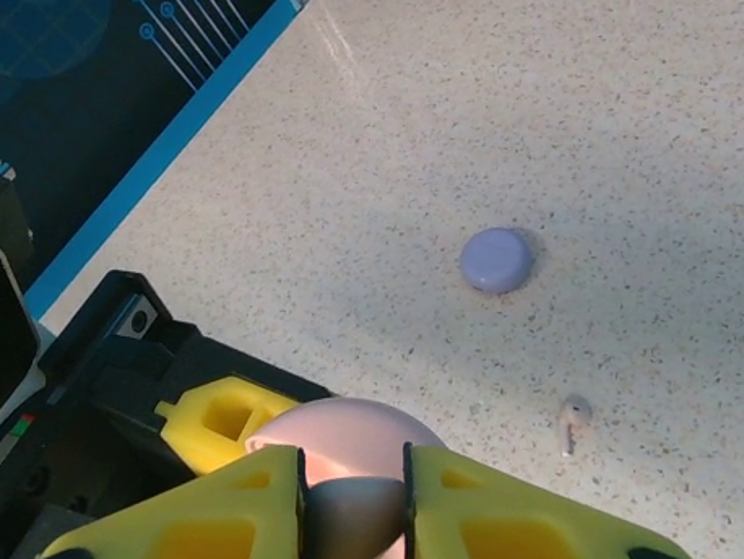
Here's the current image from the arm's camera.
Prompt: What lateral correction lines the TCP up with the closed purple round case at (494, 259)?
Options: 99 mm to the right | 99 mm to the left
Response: 99 mm to the right

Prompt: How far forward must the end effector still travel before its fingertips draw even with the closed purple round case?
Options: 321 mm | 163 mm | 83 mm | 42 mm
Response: 321 mm

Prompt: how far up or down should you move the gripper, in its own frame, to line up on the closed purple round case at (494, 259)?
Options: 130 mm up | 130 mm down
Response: 130 mm down

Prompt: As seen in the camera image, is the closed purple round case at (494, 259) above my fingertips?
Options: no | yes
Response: yes

